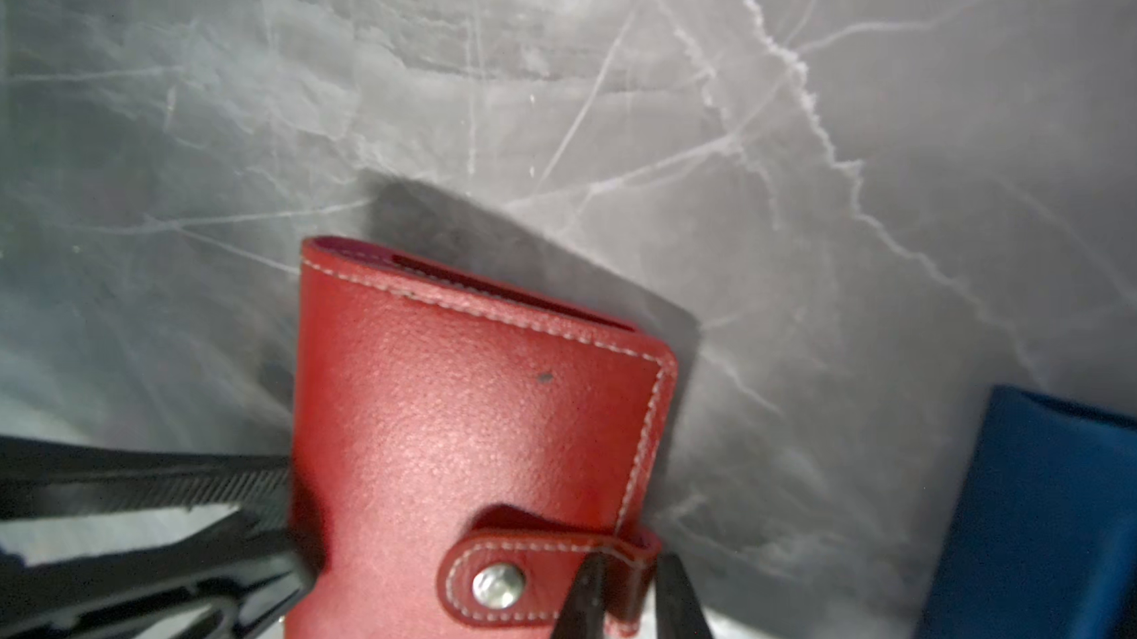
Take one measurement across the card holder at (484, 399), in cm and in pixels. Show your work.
True size ≈ 7.4 cm
Edge pixels: (295, 482), (642, 500)
Apparent size = √((642 − 295)² + (500 − 482)²) = 347 px
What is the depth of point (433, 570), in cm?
9.4
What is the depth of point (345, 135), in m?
0.10
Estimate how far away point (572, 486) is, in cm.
8.8
